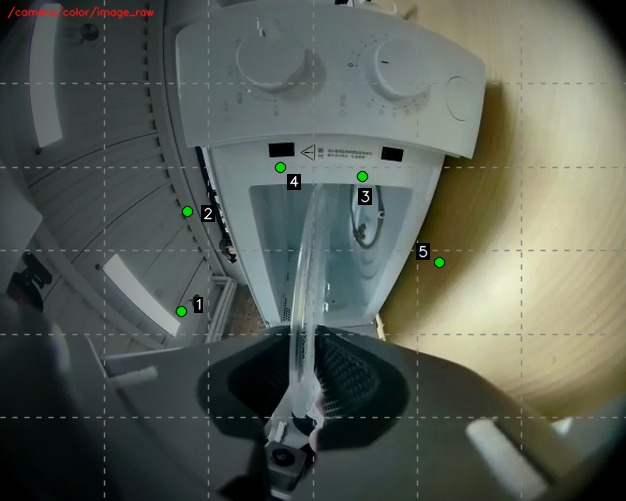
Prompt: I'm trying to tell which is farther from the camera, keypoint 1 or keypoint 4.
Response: keypoint 1

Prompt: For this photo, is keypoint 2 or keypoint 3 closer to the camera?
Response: keypoint 3

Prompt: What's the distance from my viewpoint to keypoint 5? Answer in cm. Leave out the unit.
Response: 17.3

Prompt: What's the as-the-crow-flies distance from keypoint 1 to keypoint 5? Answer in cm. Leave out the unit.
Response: 308.0

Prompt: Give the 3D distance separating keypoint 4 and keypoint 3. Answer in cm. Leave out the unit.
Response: 7.7

